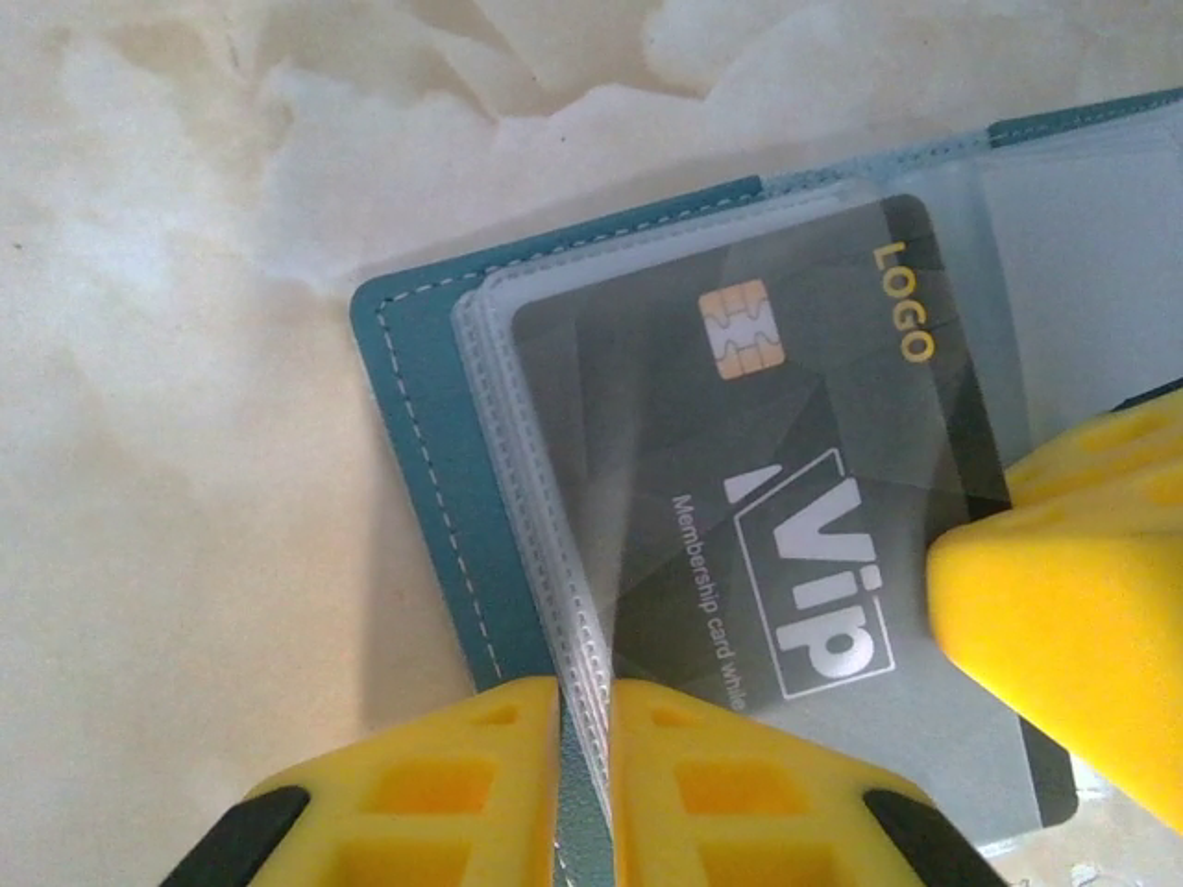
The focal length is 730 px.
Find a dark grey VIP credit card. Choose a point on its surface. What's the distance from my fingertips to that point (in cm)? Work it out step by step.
Where the fingertips would meet: pixel (585, 714), depth ~ 9.4 cm
Dark grey VIP credit card: pixel (762, 414), depth ~ 9.2 cm
Ahead = object depth - fingertip depth = 9.2 - 9.4 = -0.2 cm
Right of the fingertips ~ 2.2 cm
Down from the fingertips ~ -3.9 cm
Total distance = sqrt(ahead**2 + right**2 + down**2) = sqrt((-0.2)**2 + 2.2**2 + (-3.9)**2) = 4.5 cm
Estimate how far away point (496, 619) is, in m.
0.09
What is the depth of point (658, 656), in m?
0.09
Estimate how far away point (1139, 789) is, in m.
0.07
